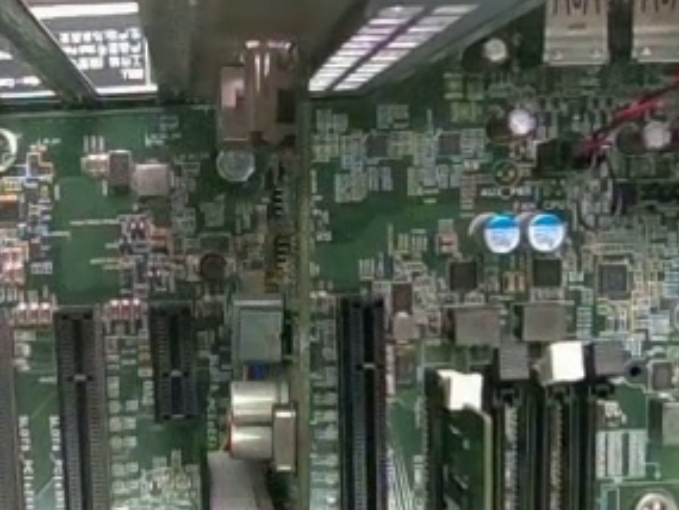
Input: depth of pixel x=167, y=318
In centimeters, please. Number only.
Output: 19.2
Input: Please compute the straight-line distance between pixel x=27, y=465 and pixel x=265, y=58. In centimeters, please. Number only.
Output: 10.7
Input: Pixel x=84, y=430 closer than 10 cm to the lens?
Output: no
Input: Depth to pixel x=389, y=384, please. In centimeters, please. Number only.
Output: 21.1
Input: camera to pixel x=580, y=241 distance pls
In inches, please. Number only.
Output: 8.6
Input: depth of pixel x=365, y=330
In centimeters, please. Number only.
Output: 20.5
